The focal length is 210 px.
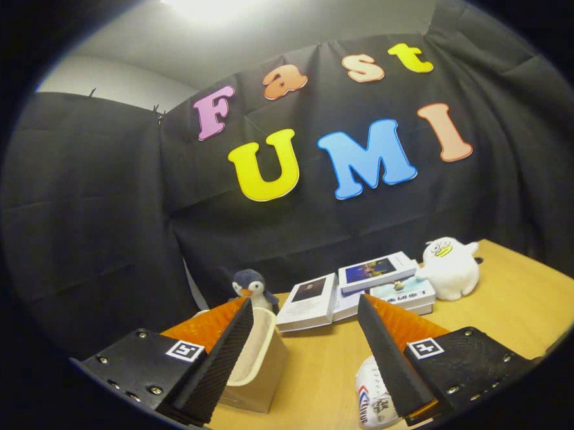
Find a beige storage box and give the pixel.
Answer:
(258, 368)

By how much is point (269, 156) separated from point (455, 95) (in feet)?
3.355

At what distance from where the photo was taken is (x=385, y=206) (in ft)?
2.683

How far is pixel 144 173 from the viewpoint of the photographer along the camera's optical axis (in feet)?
3.509

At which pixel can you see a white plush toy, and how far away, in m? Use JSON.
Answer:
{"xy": [450, 267], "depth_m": 0.397}

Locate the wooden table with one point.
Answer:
[518,311]

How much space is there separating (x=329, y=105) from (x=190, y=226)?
1046 mm

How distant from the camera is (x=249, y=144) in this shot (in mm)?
1005

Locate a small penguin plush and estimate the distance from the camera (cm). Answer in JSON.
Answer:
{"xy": [251, 288], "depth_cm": 61.0}

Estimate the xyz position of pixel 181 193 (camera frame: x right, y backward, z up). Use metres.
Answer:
(-0.642, -1.159, 0.146)

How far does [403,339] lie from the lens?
74 mm

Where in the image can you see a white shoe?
[372, 402]

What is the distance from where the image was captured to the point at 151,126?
1.173 meters

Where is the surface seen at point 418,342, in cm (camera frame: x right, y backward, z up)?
(5.5, -6.1, -6.4)

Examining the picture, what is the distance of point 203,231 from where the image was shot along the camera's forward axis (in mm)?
1117

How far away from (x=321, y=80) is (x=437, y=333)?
3.769ft

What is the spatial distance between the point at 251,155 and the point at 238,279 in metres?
0.687

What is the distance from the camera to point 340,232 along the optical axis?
2.932 ft

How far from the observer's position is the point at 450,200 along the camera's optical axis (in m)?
0.700

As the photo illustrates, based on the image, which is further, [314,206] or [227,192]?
[227,192]

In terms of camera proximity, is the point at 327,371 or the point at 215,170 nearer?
the point at 327,371

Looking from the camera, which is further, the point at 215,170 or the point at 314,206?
the point at 215,170
